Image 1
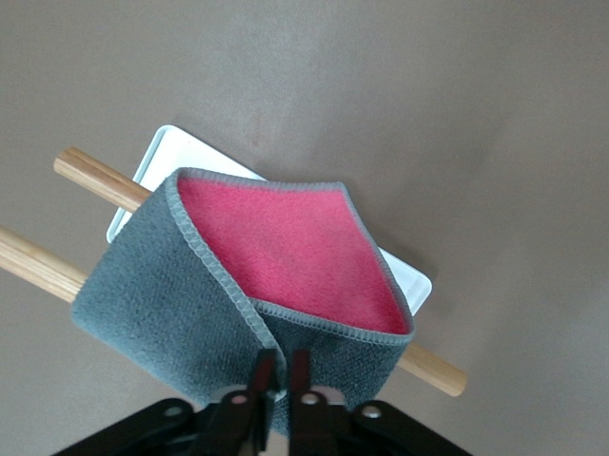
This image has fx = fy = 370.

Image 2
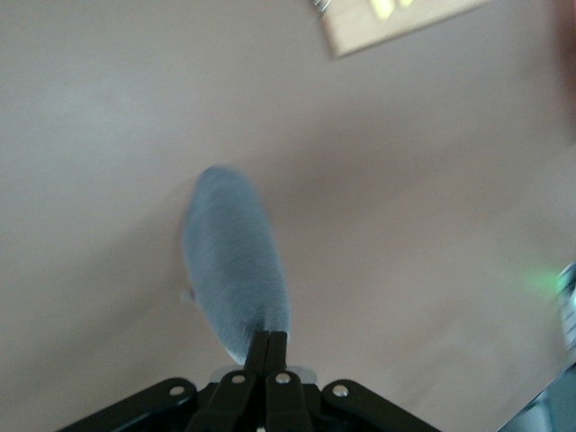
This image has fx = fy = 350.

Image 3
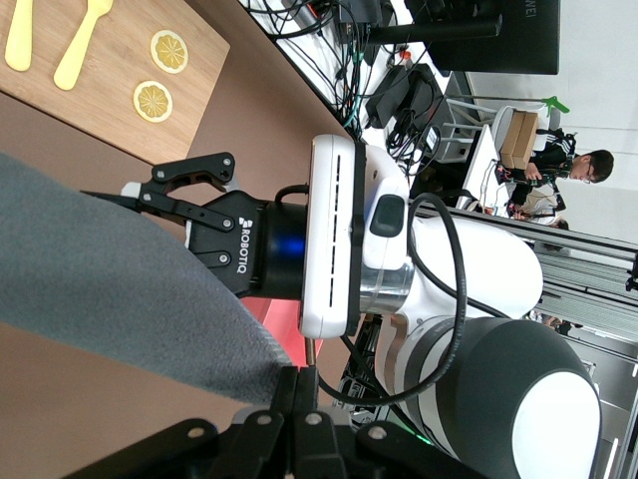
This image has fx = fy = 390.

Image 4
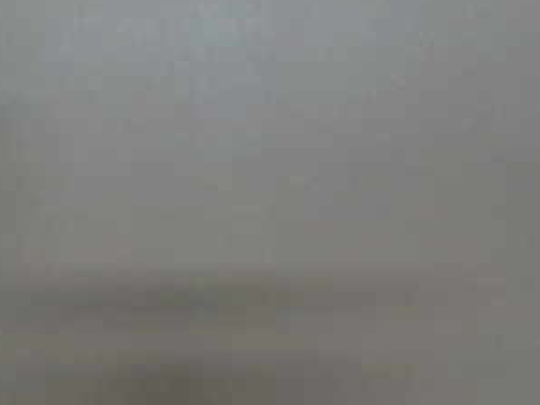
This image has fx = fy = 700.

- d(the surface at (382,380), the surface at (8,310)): 31.3 cm
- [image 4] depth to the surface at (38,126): 53.6 cm
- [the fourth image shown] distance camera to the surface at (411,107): 55.8 cm
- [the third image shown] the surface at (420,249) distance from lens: 29.2 cm
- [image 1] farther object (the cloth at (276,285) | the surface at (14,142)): the surface at (14,142)
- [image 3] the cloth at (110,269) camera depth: 17.0 cm
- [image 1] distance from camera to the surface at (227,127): 27.4 cm
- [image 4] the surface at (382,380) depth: 58.2 cm
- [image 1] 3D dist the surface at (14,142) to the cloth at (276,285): 25.2 cm
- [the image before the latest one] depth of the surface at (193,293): 17.7 cm
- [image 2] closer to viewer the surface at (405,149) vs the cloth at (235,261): the cloth at (235,261)
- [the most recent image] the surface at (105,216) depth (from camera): 54.8 cm
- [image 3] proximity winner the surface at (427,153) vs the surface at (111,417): the surface at (111,417)
